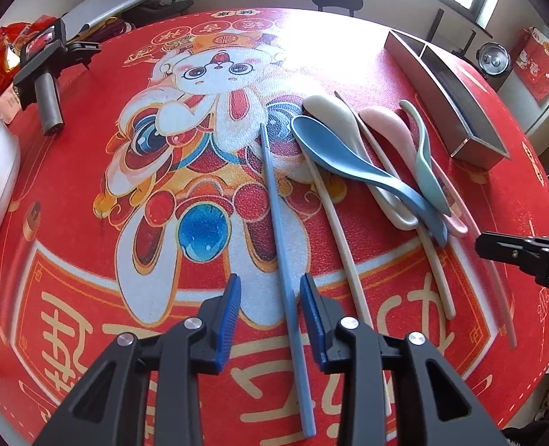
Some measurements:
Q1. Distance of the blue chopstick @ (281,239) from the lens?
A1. 0.139 m

